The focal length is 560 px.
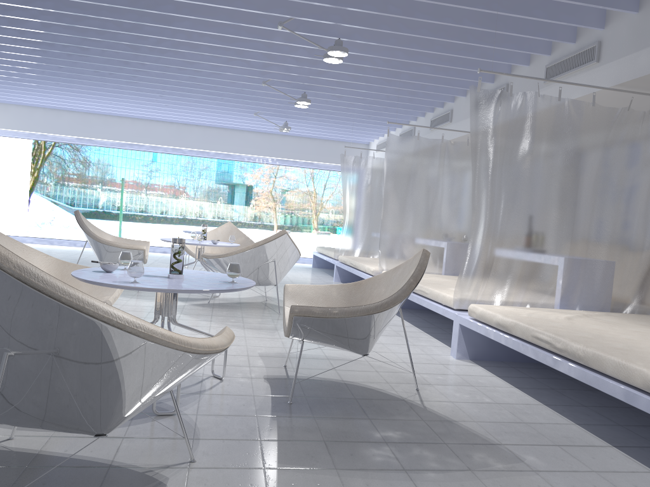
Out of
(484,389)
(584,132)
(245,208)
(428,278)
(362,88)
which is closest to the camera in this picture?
(484,389)

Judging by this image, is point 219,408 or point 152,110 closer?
point 219,408

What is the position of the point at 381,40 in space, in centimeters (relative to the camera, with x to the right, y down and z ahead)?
(49, -179, 494)

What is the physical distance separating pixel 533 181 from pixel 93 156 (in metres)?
10.3

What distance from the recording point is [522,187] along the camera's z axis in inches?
154

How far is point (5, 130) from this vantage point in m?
10.1

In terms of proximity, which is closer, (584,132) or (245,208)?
(584,132)

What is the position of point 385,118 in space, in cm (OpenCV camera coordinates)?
(92, -191, 857)

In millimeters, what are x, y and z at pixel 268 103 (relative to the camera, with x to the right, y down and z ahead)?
(-833, -2053, 8255)

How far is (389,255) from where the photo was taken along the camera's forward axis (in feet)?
19.9

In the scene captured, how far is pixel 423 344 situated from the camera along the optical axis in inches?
167

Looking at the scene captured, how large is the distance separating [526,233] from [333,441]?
234 centimetres

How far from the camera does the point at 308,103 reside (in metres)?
6.71

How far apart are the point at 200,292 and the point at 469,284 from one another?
7.14 ft

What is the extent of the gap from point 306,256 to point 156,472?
36.0ft

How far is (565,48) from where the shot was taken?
15.2 feet

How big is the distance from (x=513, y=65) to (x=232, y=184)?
7935 millimetres

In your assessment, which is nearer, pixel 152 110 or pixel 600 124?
pixel 600 124

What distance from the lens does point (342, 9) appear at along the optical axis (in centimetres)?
452

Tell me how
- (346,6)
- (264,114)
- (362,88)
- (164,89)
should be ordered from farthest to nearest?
(264,114), (164,89), (362,88), (346,6)

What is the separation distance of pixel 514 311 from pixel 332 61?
106 inches

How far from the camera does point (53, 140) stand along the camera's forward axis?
1022cm

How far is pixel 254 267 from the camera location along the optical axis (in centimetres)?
507
